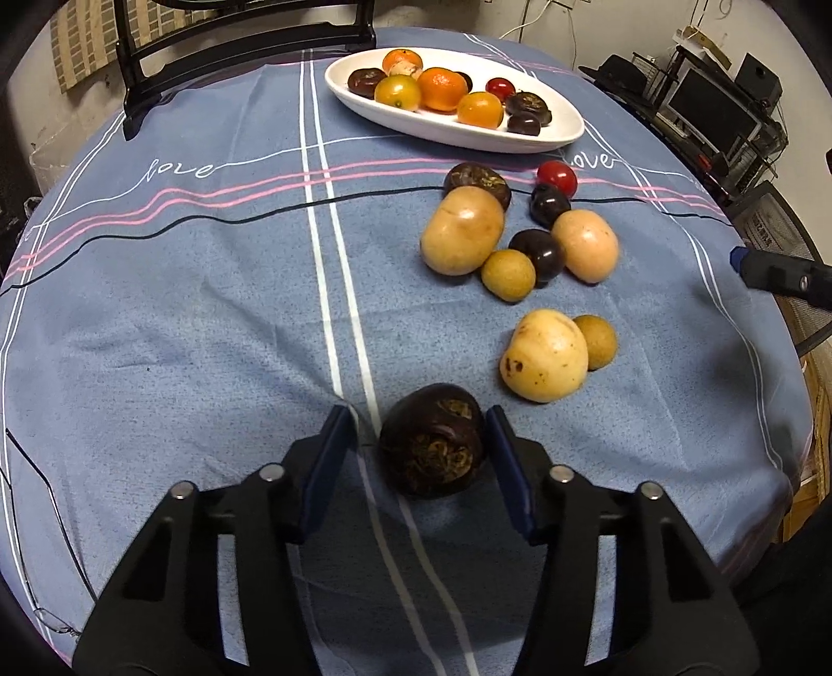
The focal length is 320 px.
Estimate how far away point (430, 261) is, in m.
0.147
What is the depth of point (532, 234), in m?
0.158
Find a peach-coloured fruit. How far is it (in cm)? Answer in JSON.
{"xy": [585, 246], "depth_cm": 15.5}
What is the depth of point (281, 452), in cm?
11.0
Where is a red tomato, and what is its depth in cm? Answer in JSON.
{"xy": [557, 178], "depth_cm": 19.1}
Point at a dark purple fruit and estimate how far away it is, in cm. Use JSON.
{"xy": [432, 441], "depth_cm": 9.6}
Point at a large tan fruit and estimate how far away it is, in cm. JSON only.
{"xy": [462, 230], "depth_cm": 13.3}
